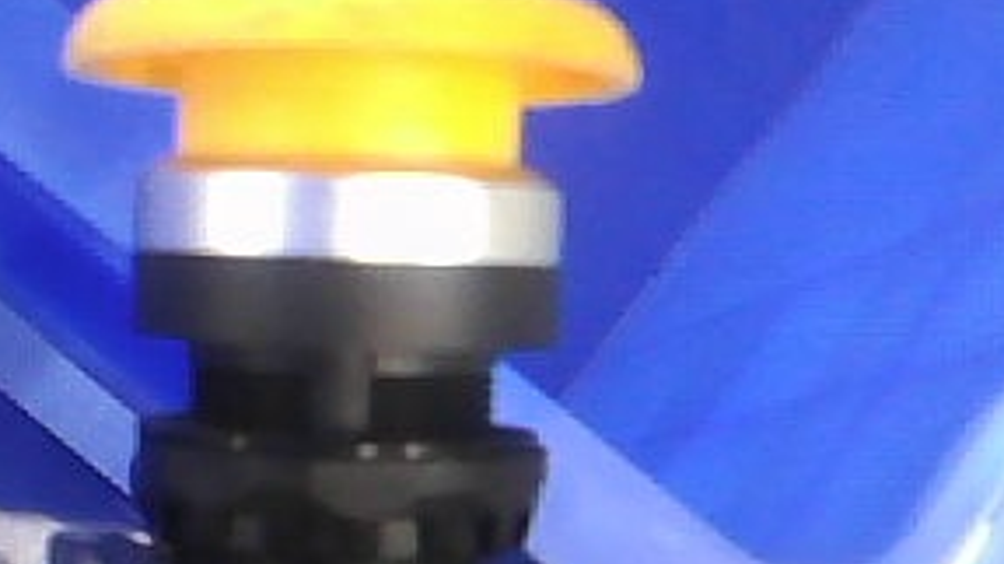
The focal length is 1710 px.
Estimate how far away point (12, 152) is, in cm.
15.9
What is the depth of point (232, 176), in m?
0.108
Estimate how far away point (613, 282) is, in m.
0.353
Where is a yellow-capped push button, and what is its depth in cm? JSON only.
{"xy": [316, 71], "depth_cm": 10.8}
